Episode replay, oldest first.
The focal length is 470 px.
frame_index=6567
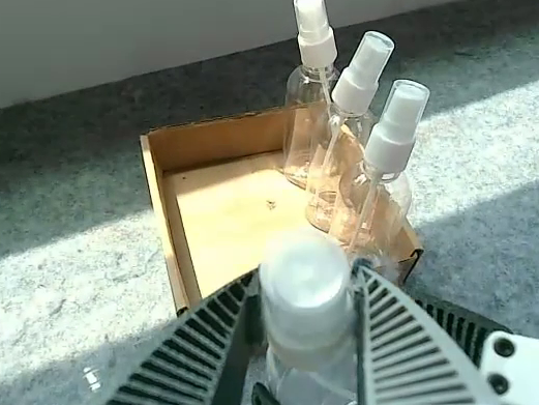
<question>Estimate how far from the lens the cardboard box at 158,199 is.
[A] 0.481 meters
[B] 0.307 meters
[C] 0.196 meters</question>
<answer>B</answer>
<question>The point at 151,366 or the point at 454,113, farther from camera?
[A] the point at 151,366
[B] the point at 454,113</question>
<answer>B</answer>
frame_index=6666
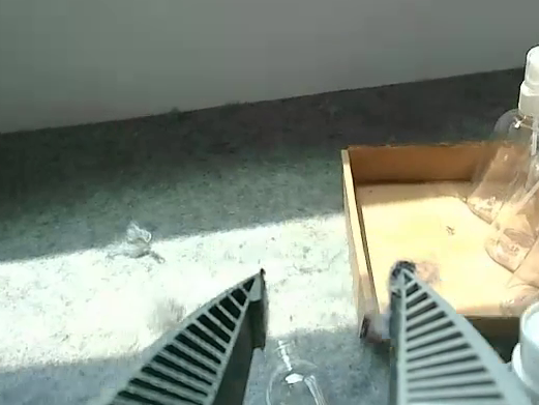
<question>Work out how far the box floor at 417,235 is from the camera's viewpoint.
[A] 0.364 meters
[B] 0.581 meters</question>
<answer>A</answer>
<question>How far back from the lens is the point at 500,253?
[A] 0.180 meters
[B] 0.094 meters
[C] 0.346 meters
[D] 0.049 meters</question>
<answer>C</answer>
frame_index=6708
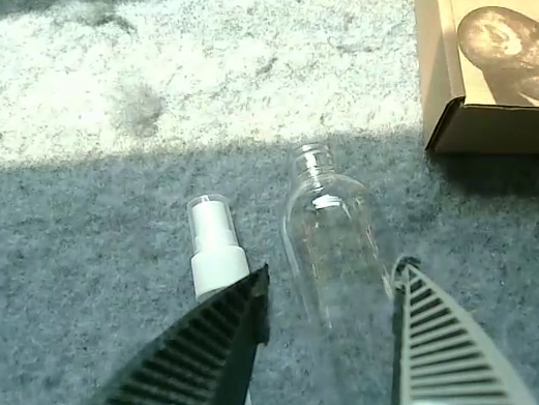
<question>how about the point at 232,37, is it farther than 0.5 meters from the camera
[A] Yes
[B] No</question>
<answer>B</answer>
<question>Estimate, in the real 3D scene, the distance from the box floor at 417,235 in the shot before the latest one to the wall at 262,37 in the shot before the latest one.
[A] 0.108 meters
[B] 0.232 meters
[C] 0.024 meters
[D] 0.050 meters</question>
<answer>B</answer>
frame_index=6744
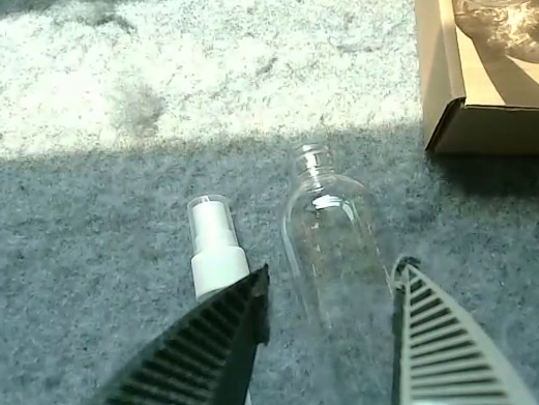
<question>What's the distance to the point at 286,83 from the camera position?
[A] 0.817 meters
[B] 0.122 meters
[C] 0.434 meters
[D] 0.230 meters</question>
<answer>D</answer>
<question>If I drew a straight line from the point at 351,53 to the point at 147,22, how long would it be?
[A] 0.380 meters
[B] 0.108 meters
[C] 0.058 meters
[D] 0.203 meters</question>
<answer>B</answer>
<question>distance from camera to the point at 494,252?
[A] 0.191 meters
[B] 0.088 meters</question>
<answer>A</answer>
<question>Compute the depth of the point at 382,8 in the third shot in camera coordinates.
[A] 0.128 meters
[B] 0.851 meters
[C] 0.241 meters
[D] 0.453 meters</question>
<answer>C</answer>
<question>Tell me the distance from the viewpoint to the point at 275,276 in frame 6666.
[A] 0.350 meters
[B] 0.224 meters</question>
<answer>A</answer>
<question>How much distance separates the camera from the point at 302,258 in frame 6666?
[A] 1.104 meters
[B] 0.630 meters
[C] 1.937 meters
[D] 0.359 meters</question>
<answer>D</answer>
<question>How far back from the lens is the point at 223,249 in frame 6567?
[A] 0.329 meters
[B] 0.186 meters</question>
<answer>A</answer>
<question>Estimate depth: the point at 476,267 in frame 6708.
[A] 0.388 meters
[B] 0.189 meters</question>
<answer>B</answer>
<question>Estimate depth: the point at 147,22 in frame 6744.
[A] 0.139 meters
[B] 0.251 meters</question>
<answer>B</answer>
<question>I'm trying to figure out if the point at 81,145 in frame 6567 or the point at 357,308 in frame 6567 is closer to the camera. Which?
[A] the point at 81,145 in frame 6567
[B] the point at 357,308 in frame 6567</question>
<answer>B</answer>
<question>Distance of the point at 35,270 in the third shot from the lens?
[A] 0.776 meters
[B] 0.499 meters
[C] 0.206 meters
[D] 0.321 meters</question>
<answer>C</answer>
